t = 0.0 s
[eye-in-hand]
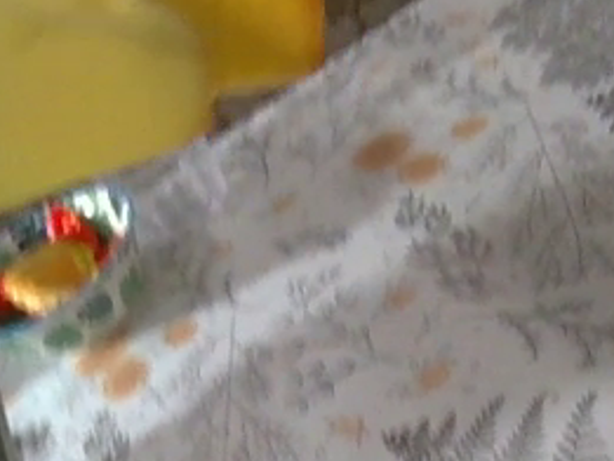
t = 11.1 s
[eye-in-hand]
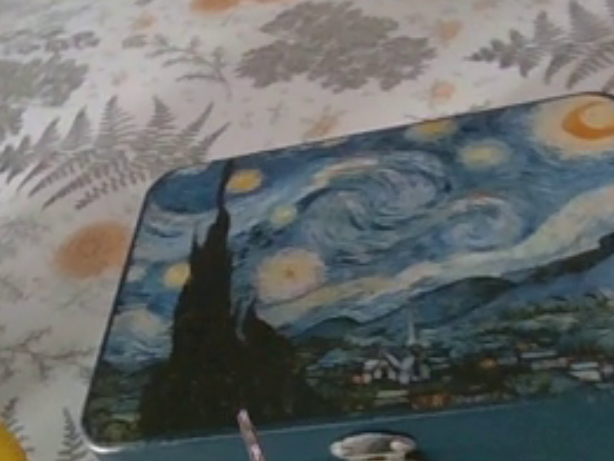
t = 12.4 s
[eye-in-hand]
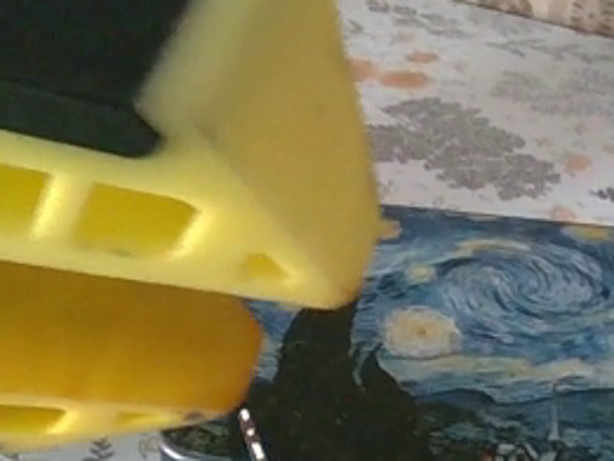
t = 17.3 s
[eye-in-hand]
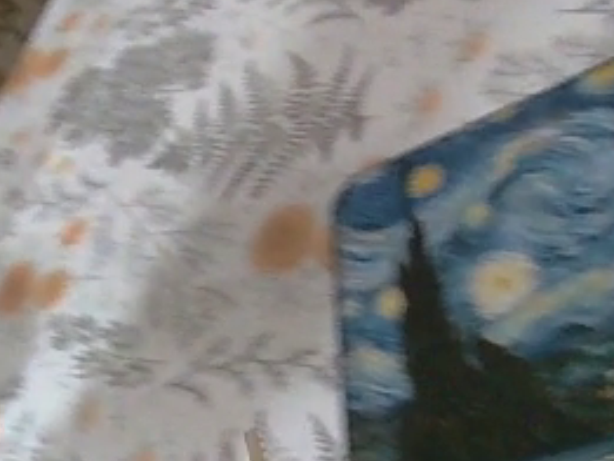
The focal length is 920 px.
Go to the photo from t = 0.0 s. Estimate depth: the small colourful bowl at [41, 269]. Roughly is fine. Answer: 53 cm
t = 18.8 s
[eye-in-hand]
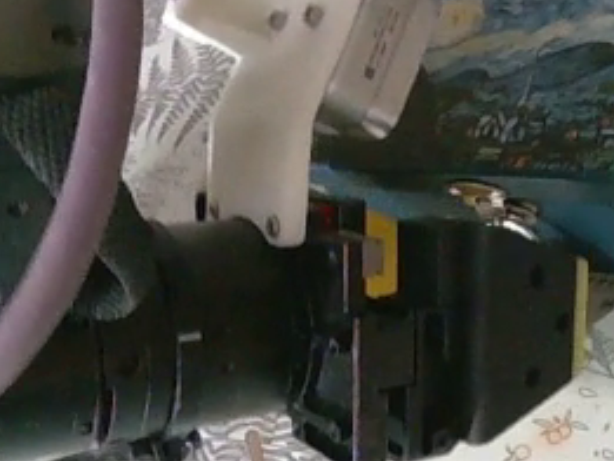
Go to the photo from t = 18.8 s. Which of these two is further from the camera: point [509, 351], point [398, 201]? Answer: point [398, 201]
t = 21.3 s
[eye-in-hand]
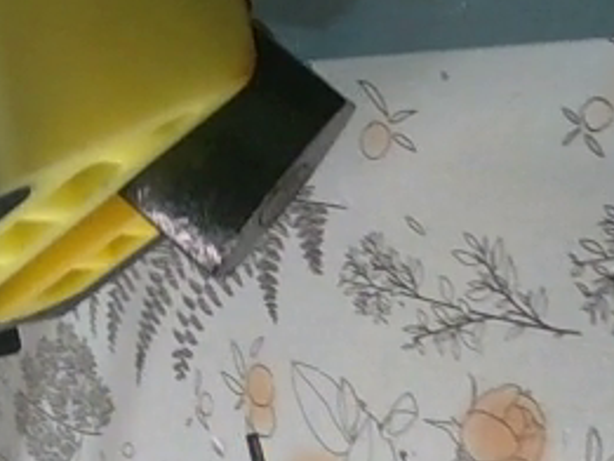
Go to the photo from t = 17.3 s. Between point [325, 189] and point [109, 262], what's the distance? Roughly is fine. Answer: 15 cm
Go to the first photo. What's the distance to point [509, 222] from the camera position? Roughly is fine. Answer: 46 cm
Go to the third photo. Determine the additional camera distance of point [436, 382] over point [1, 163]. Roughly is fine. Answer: 17 cm
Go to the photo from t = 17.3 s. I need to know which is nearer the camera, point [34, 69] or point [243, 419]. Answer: point [243, 419]
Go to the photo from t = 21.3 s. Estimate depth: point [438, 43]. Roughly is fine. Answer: 16 cm
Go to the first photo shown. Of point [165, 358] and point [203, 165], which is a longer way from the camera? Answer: point [203, 165]
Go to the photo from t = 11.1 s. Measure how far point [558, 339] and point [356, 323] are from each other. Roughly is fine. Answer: 6 cm
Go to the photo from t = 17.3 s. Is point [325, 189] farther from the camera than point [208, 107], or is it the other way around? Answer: point [208, 107]
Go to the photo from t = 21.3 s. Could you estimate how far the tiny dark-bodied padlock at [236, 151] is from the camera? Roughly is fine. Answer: 13 cm
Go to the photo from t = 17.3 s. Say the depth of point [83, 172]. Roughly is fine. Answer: 61 cm
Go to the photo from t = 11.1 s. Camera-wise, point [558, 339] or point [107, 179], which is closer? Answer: point [558, 339]
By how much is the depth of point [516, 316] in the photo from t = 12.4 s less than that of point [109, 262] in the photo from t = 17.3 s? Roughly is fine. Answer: 28 cm
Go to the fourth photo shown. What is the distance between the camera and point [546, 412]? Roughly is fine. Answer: 26 cm
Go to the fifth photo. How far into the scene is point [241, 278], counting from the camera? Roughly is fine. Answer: 23 cm
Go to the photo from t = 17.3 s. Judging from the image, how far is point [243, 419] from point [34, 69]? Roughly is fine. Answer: 41 cm
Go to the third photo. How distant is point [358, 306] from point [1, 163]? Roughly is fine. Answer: 21 cm
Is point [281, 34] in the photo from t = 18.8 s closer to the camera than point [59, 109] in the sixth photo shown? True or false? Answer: false
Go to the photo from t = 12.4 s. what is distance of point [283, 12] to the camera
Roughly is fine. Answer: 8 cm
